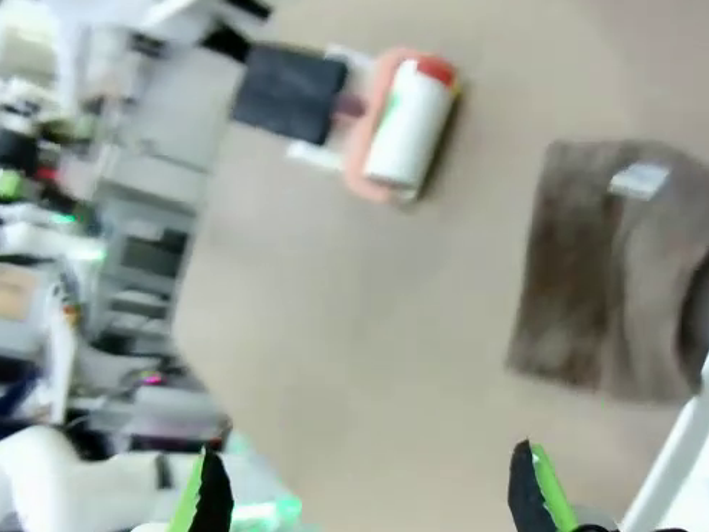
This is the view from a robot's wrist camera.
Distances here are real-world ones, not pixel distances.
Can you estimate how far the spot at x=414, y=98 is from the spot at x=649, y=138?
=> 19.1 centimetres.
Determine whether the spot at x=179, y=217 is located at a distance greater than 100 centimetres from the camera.
=> Yes.
Tell me the distance between the camera and the spot at x=649, y=138.
=> 29.8 centimetres.
Identify whichever of the spot at x=588, y=7 and the spot at x=340, y=411 lies farther from the camera.
=> The spot at x=340, y=411.
